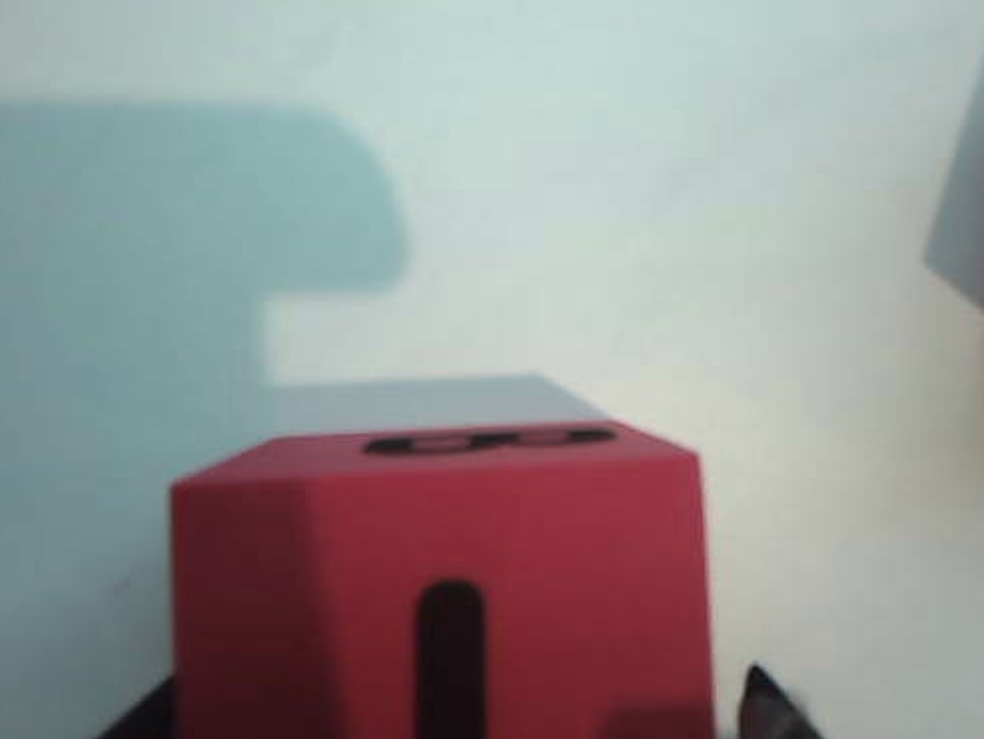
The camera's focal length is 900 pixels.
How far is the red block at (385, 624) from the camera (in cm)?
8.3
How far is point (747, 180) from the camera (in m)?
0.142
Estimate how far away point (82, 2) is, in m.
0.132
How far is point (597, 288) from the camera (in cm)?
13.9
